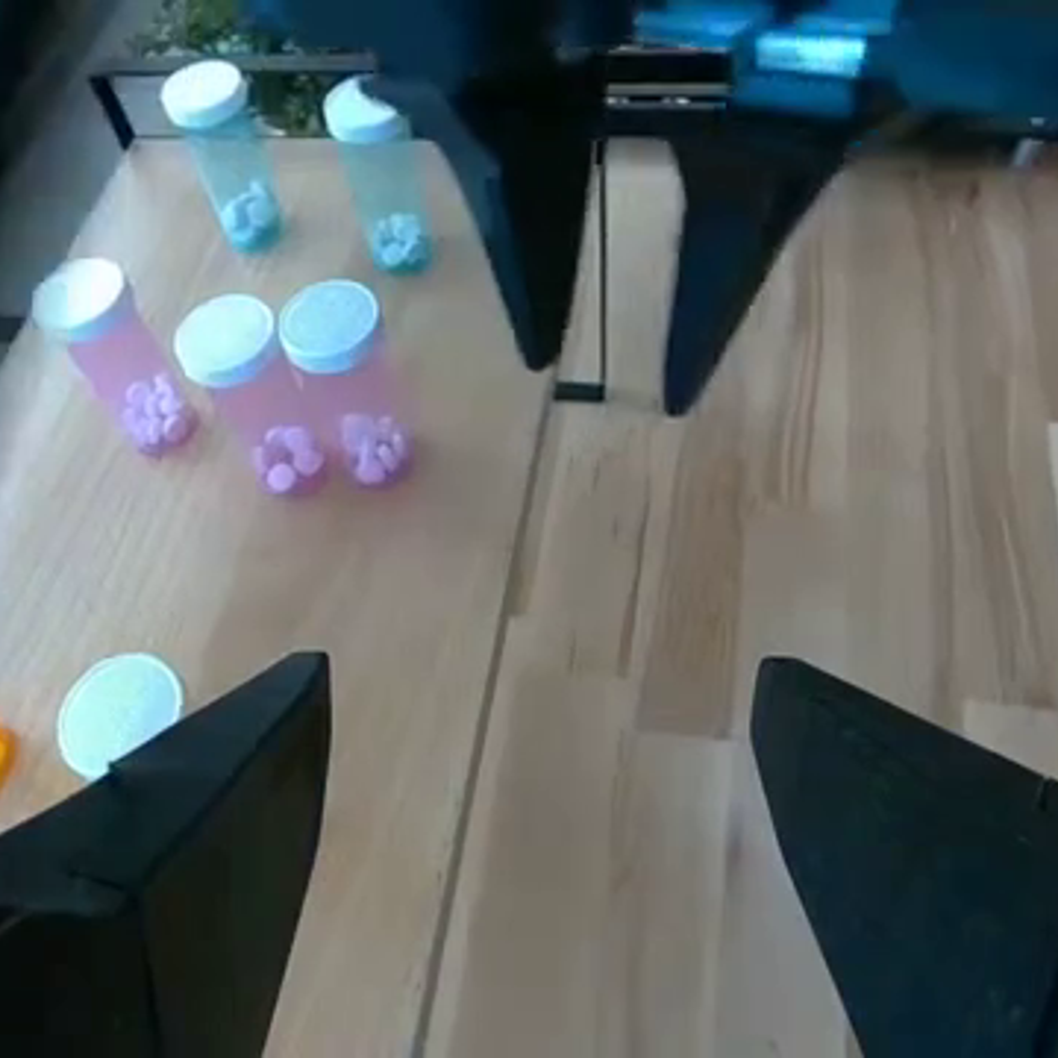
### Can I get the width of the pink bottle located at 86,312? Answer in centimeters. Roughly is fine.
Something like 2 cm.

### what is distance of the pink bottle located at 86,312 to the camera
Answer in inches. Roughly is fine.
Close to 10 in.

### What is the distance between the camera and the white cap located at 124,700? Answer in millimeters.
The camera is 192 mm from the white cap located at 124,700.

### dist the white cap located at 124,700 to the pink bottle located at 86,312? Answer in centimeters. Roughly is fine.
I get 12 cm.

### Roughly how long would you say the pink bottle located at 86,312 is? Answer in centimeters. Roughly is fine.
My estimate is 6 cm.

